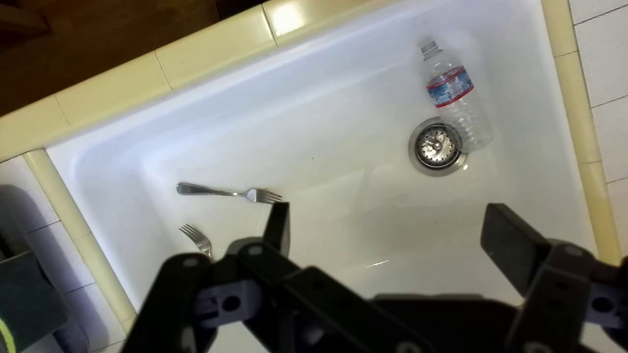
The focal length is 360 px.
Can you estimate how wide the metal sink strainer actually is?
Around 9.3 cm.
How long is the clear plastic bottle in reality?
Around 21.1 cm.
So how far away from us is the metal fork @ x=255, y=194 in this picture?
Around 70.1 cm.
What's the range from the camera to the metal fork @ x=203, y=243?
Around 73.3 cm.
